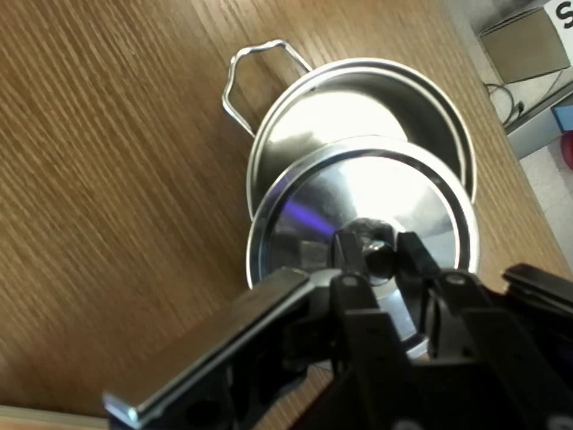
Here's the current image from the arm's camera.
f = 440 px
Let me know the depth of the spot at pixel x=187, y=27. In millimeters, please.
194
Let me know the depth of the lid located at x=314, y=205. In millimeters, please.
179
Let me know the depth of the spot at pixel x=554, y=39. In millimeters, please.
867
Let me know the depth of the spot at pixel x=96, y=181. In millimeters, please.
195
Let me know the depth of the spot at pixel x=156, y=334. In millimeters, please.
208
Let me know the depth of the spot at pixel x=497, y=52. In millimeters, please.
1011
